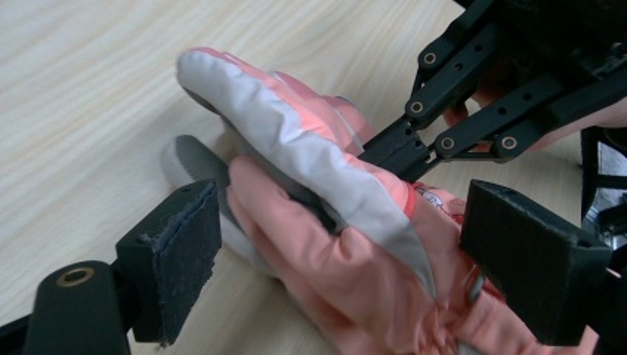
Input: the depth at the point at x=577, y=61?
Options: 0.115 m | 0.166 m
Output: 0.115 m
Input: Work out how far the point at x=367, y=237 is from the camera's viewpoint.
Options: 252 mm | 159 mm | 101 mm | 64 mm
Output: 101 mm
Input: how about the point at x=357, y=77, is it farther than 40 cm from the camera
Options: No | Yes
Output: No
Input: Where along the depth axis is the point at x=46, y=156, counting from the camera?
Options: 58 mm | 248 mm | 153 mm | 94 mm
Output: 153 mm
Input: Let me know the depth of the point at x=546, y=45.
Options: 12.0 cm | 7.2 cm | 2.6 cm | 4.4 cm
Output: 12.0 cm
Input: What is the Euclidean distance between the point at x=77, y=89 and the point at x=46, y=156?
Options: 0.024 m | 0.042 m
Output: 0.042 m
